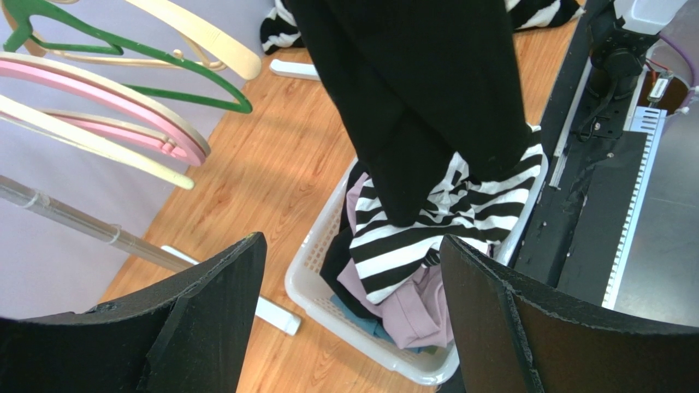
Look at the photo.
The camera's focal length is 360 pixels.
**Question:** How far does the TCP still need to travel forward to reach the level of the white basket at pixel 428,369 in centimeters?
**Answer:** Still 3.2 centimetres.

**Question:** Quick one: fingertip distance to the black cloth at pixel 338,257 in centimeters?
**Answer:** It's 35.3 centimetres.

**Question:** Can you see if the white basket is left of the fingertips? Yes or no?
**Answer:** no

